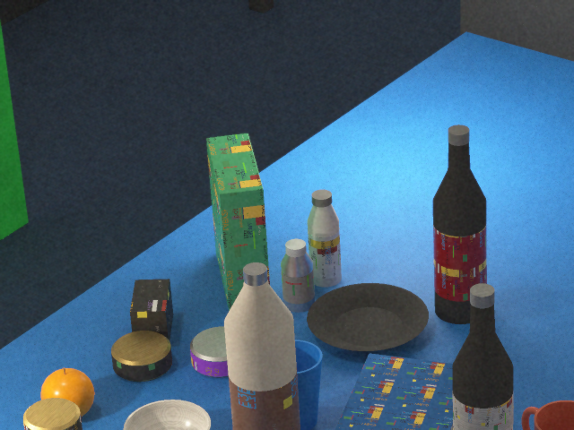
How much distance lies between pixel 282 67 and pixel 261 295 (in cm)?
296.1

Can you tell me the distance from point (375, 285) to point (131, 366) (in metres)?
0.398

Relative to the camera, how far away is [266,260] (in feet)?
9.845

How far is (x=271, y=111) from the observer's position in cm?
527.5

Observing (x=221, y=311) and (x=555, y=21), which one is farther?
(x=555, y=21)

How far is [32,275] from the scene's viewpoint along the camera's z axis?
15.304 feet

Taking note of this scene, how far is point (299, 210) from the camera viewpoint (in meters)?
3.283

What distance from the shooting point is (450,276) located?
9.659 feet

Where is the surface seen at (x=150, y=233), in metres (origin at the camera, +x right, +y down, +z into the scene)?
(-0.318, 0.043, 4.794)

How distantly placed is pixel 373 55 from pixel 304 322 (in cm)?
258.5

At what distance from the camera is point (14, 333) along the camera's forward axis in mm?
4466

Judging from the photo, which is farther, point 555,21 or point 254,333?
point 555,21

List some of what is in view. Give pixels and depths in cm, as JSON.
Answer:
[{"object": "bottle", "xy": [261, 356], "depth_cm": 257.8}]

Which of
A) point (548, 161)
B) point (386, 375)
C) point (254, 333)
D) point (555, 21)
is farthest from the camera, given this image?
point (555, 21)

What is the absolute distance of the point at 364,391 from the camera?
2809mm

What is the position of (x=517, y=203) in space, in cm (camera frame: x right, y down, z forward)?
(36.4, -1.8, 326.3)

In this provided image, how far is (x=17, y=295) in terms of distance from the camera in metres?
4.598

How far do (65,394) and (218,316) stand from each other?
326mm
